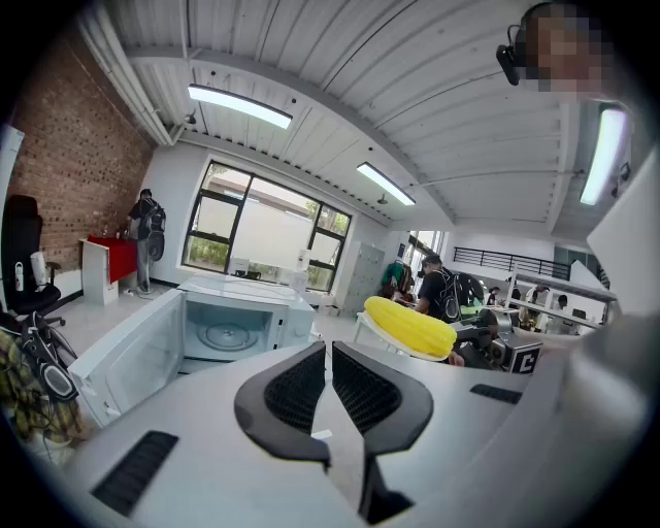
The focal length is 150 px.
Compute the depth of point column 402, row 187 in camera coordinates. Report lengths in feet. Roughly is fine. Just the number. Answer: 8
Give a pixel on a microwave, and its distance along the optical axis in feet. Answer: column 232, row 324, 2ft
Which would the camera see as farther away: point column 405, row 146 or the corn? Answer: point column 405, row 146
